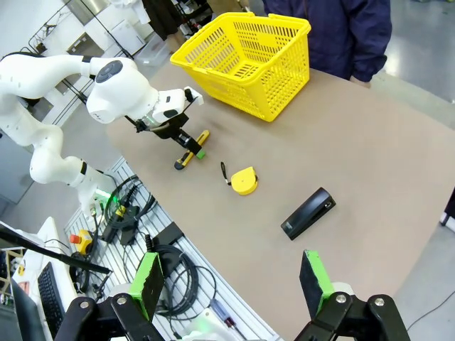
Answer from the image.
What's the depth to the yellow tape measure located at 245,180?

Roughly 59.1 cm.

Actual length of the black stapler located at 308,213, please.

Somewhere around 11.2 cm.

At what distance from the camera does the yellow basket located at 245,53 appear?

It's roughly 81.4 cm from the lens.

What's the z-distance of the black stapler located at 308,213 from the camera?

Approximately 46.9 cm.

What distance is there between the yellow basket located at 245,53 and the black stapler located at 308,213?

My estimate is 60.6 cm.

